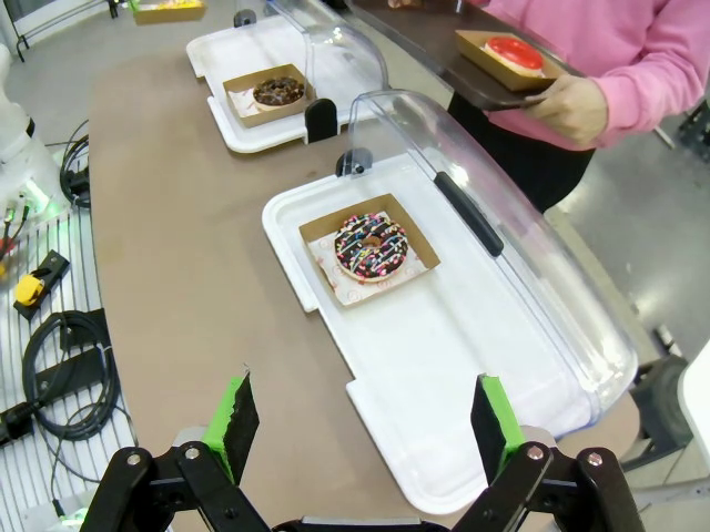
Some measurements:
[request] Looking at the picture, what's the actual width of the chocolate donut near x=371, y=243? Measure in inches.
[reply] 3.6 inches
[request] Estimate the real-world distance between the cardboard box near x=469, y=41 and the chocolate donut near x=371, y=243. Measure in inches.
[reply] 12.7 inches
